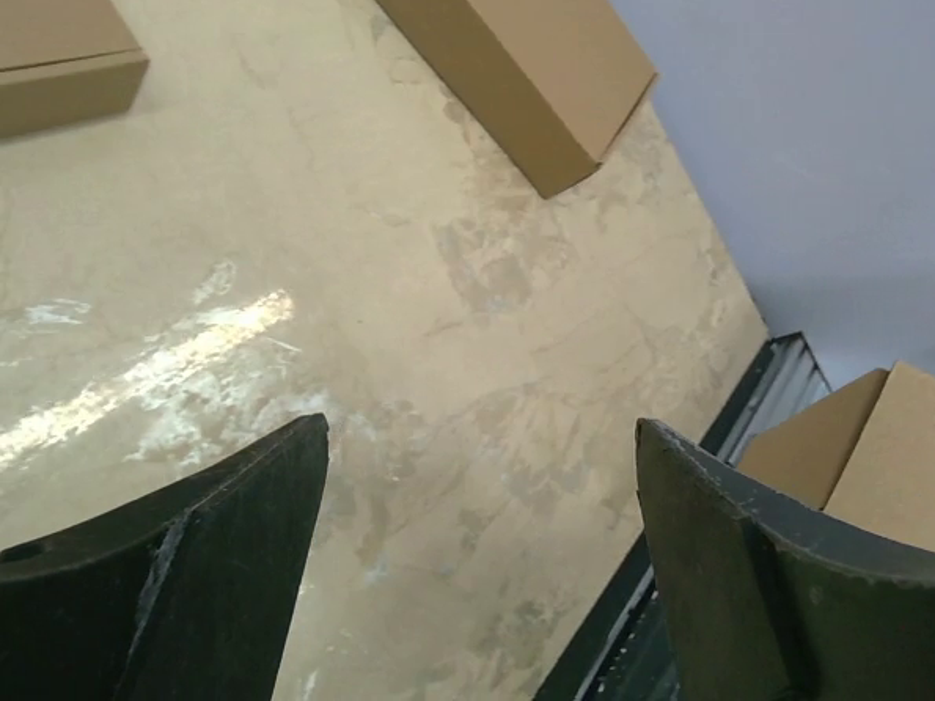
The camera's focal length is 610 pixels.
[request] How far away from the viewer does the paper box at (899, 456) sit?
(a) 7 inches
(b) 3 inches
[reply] a
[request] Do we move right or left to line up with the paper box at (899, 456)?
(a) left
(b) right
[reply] b
